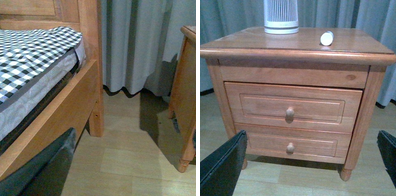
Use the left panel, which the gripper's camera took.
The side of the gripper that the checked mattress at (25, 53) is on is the left.
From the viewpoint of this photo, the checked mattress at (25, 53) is 30 centimeters away.
